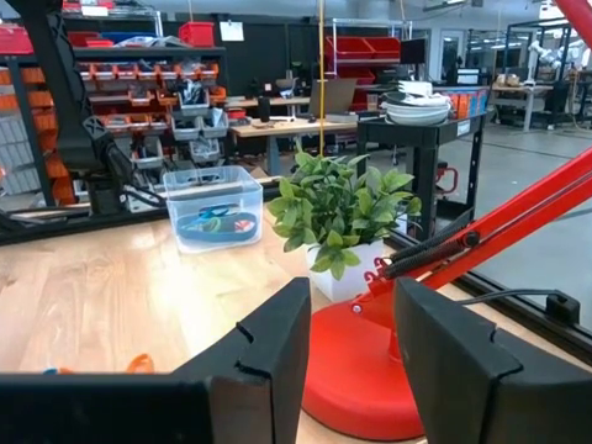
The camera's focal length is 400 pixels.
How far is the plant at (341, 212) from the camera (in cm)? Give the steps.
Physical span ≈ 12.3 cm
Endpoints: (281, 180), (387, 236)
Span in the image = sqrt((387 - 281)^2 + (236 - 180)^2) = 120 px
Depth = focal length * physical span / span in the image = 400 * 12.3 / 120 = 41.0 cm
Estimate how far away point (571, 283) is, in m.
2.018
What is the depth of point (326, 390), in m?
0.276
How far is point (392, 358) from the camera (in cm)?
30.2
